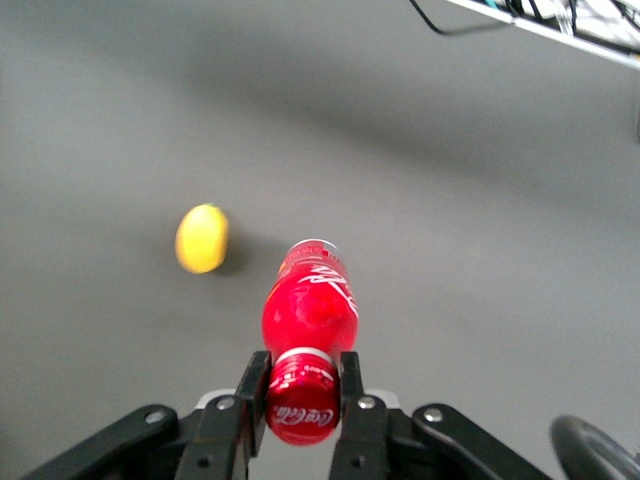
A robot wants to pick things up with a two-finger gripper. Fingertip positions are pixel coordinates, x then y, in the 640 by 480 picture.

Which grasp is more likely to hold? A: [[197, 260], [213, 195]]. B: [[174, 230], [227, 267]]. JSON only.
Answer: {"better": "B", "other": "finger_hits_object"}

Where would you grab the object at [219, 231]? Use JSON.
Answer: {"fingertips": [[177, 237], [234, 238]]}

